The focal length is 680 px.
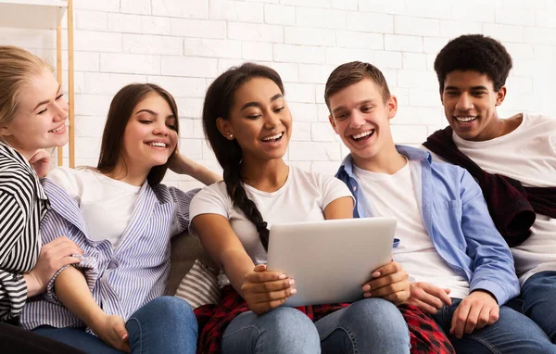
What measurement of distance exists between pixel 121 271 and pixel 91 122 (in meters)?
1.60

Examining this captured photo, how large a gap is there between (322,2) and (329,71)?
1.21ft

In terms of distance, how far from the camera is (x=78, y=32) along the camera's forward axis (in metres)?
3.18

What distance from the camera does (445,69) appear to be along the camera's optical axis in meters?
2.25

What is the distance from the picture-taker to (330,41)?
3.58 m

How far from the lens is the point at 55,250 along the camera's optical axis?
160cm

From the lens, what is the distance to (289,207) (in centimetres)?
182

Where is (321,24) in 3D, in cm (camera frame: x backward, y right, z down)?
(-356, 23, -80)

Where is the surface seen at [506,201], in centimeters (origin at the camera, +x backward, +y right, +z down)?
(-199, 67, 7)

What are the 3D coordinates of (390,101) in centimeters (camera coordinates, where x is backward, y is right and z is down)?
(-210, 35, -23)

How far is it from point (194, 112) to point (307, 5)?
2.74ft

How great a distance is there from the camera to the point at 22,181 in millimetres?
1544

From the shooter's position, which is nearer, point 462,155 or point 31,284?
point 31,284

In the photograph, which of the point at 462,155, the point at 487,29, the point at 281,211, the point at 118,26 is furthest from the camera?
the point at 487,29

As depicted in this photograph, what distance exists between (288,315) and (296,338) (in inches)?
2.5

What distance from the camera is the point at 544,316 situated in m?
1.73

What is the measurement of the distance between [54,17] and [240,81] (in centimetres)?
140

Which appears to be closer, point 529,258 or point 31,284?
point 31,284

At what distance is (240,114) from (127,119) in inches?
12.6

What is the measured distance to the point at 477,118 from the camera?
2189 mm

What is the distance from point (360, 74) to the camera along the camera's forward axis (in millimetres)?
1993

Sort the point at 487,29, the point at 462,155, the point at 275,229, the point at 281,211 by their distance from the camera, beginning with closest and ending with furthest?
1. the point at 275,229
2. the point at 281,211
3. the point at 462,155
4. the point at 487,29

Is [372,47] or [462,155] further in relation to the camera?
[372,47]
